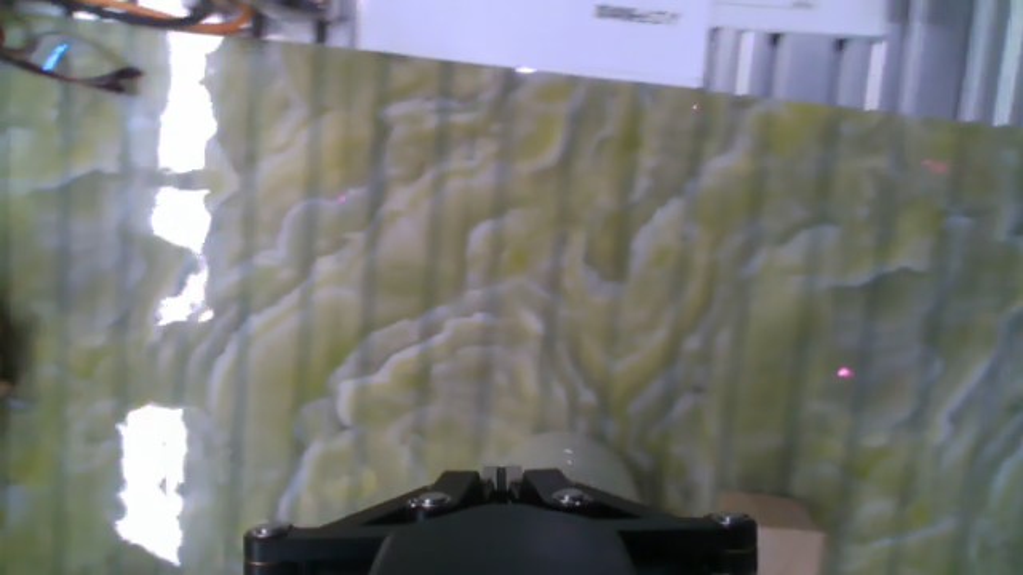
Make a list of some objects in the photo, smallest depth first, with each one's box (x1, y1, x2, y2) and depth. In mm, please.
1. brown cardboard box: [716, 492, 826, 575], 426 mm
2. translucent white round object: [500, 433, 639, 502], 443 mm
3. orange cable: [77, 0, 254, 35], 450 mm
4. black eyeglasses: [0, 13, 144, 94], 458 mm

